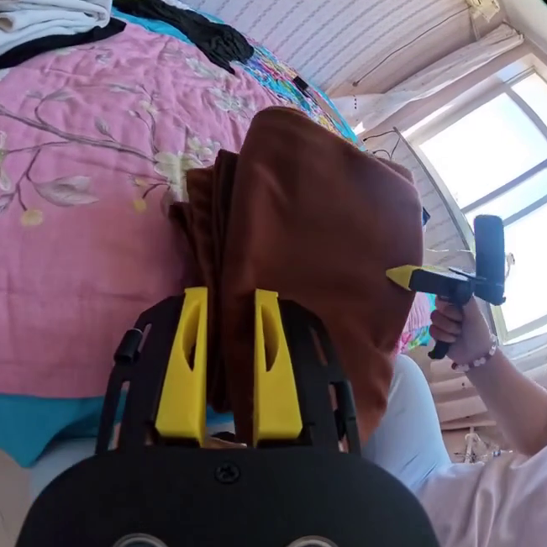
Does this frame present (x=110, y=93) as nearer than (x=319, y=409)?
No

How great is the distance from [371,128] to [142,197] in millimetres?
2461

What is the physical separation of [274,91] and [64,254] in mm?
956

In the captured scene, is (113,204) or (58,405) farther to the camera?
(113,204)

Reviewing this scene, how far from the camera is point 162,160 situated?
23.4cm

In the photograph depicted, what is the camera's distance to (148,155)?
22.1 centimetres

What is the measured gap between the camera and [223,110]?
1.318 ft

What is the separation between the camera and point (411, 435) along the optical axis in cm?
36.9

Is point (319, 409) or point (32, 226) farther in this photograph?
point (32, 226)

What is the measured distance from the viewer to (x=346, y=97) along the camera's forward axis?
172.5 cm

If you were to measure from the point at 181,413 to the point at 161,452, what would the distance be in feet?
0.050

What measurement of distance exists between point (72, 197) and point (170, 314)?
0.526 feet

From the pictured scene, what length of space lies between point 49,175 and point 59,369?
0.541 feet

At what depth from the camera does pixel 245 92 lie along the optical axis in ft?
1.704

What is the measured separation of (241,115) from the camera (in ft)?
1.463

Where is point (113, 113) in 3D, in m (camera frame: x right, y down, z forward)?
(-0.181, -0.196, 0.202)

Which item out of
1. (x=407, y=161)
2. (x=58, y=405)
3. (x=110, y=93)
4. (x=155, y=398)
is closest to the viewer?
(x=155, y=398)

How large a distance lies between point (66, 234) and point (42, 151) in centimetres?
9.8

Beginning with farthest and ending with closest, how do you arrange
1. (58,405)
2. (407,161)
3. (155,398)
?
(407,161)
(58,405)
(155,398)

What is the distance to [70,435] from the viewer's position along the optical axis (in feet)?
0.389

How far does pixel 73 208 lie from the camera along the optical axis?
0.147 meters

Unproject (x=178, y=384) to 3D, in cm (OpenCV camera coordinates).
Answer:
(-3.0, 3.5, 6.6)

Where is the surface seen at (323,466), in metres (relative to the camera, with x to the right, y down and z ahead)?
(0.014, 0.047, 0.046)
